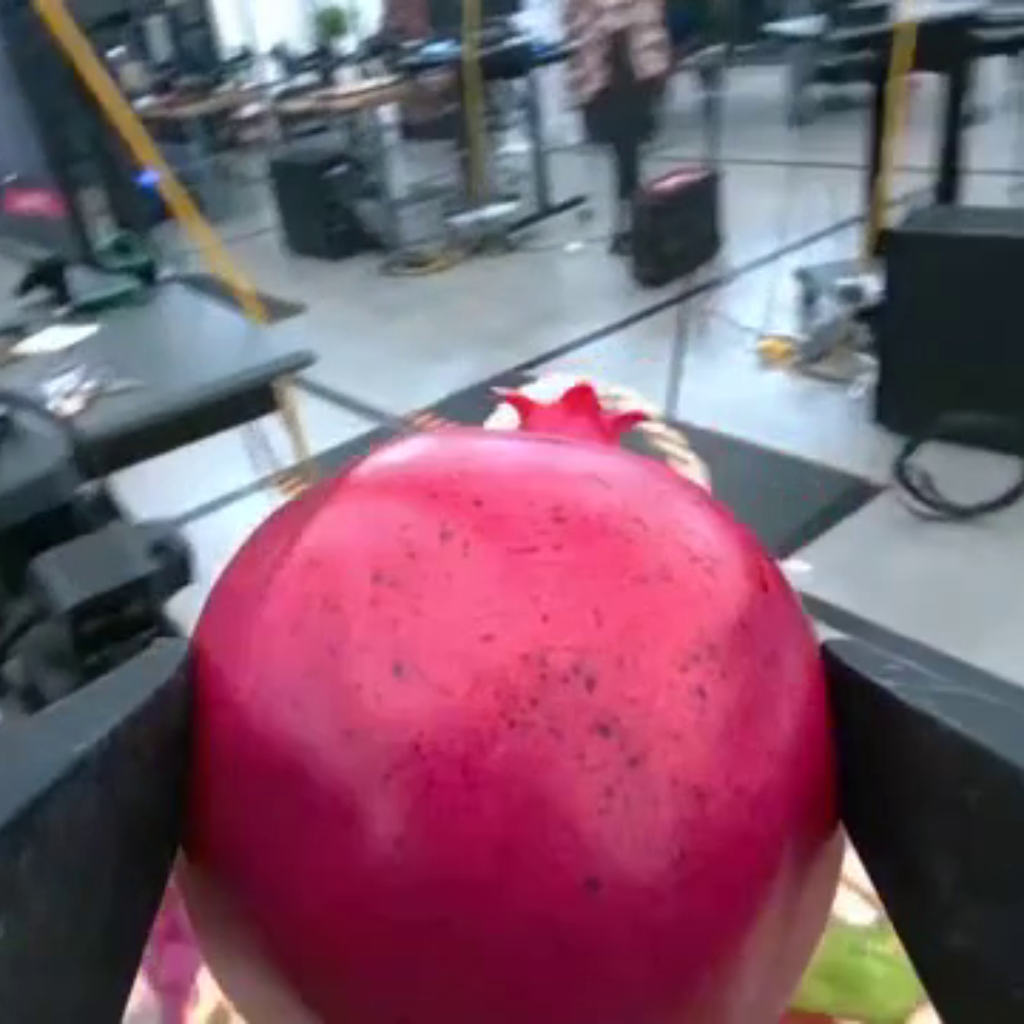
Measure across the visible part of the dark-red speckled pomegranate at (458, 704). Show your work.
True size ≈ 6.5 cm
Edge pixels: (197, 704), (826, 704)
Size in pixels = 826 - 197 = 629 px
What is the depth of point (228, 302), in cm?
113.9
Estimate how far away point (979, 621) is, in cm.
181.7
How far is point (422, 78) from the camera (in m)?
4.415
